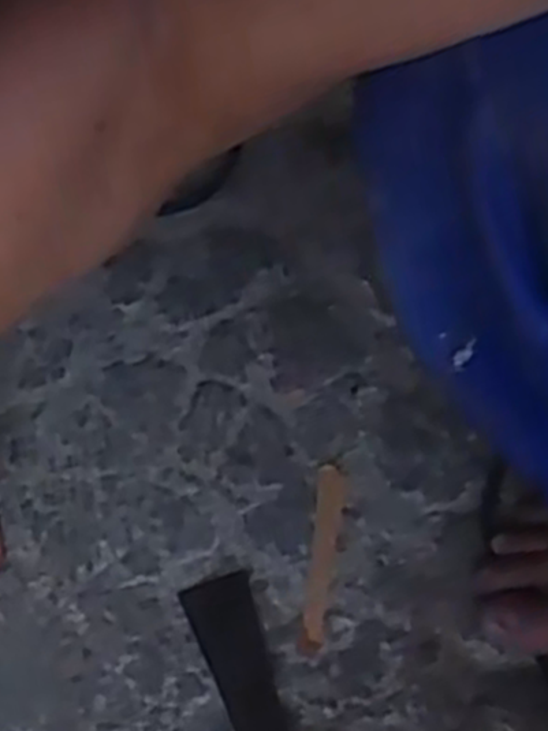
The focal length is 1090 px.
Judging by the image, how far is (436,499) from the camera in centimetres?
63.8

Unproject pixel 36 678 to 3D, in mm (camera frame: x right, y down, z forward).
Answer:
(-131, 171, 583)

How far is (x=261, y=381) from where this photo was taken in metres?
0.689

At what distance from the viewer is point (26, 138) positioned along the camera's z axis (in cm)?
32.0

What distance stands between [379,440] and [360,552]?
0.246 feet

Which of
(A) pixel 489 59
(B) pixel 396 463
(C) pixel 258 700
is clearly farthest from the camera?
(B) pixel 396 463

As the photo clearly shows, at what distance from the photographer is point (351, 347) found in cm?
70.2

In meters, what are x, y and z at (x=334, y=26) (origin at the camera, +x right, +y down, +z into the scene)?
(0.016, -0.087, 0.298)

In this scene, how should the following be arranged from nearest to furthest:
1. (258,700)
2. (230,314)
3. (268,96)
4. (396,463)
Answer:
(268,96) < (258,700) < (396,463) < (230,314)

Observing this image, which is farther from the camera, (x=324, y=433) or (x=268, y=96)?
(x=324, y=433)

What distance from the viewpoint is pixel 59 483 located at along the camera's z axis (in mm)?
652

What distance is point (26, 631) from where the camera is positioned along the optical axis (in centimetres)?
59.9

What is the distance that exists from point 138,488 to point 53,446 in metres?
0.063

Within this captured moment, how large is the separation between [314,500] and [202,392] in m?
0.103

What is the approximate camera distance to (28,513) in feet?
2.105

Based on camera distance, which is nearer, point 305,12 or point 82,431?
point 305,12

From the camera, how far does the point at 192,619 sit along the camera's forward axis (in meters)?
0.598

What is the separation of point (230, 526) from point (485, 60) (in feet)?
1.282

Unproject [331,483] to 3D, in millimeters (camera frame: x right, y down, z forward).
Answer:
(34, 70, 645)

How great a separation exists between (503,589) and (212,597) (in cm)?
16.2

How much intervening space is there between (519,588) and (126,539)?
22.6 centimetres

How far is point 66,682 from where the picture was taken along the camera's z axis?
581 millimetres
